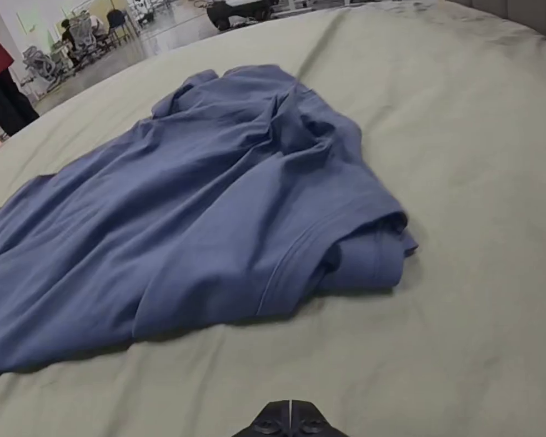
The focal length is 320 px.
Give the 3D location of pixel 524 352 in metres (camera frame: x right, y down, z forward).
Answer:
(0.133, 0.064, 0.121)

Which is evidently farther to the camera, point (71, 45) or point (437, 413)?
point (71, 45)

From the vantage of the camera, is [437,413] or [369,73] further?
[369,73]

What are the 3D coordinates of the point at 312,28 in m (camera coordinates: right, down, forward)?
(0.085, -0.450, 0.665)

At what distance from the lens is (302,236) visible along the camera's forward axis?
0.622 feet

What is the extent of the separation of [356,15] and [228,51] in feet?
1.172

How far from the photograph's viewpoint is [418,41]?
0.483m

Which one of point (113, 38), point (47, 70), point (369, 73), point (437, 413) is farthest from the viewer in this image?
point (113, 38)

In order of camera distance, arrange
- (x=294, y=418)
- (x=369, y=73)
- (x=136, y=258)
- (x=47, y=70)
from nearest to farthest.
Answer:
(x=294, y=418)
(x=136, y=258)
(x=369, y=73)
(x=47, y=70)

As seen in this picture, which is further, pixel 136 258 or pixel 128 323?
pixel 136 258

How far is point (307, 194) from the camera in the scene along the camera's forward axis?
0.224m

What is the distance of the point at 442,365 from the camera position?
0.427ft

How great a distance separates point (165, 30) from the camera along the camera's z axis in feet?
16.316

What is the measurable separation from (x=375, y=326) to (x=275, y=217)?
0.096 m

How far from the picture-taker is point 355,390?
133mm

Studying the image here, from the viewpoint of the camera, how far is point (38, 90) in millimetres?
4826

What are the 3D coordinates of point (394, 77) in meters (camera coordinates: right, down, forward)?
(0.155, -0.192, 0.376)

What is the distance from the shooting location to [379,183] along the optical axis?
21.3 centimetres

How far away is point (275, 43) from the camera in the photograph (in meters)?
0.614

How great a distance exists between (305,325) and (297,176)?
0.379ft

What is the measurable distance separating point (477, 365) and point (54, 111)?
1.194 metres

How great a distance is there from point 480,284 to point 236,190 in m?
0.178

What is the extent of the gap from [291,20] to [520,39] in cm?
59.6
